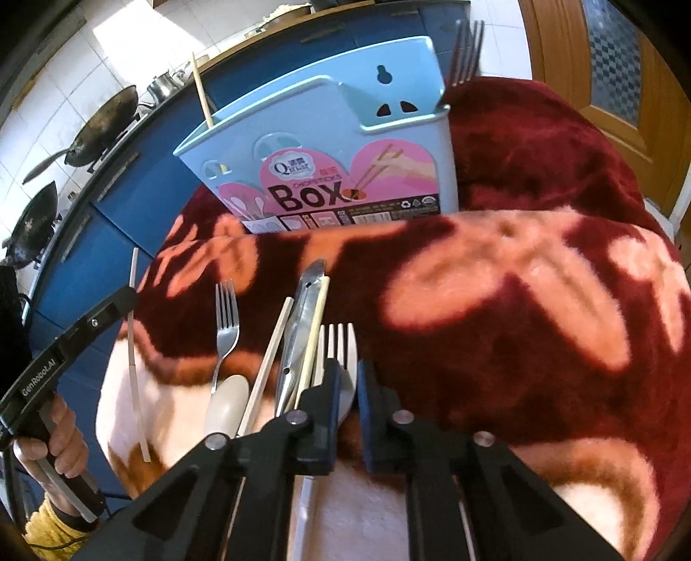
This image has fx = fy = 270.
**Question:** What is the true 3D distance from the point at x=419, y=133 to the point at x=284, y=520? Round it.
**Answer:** 6in

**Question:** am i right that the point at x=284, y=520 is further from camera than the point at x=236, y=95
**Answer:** no

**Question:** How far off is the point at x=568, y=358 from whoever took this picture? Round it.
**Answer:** 3in

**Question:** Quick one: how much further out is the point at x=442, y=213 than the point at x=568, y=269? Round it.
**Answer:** 2in

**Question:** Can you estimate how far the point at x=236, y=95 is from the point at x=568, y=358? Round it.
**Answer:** 30in

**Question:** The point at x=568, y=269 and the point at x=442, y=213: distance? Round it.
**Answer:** 4in

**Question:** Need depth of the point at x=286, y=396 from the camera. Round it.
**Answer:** 5in

